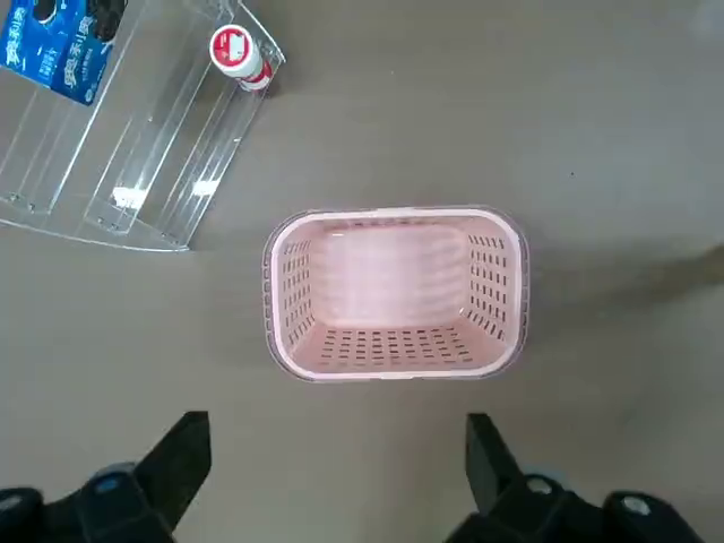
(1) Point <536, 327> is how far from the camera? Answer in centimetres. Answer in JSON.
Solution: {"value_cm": 68.0}
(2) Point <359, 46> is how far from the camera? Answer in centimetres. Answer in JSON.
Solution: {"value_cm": 62.6}
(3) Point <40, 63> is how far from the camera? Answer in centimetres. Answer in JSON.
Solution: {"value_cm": 38.5}
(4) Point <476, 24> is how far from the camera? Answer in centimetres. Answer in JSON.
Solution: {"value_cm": 62.0}
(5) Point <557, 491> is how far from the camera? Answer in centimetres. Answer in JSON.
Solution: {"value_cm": 9.4}
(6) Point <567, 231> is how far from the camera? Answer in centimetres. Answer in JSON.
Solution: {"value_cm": 65.9}
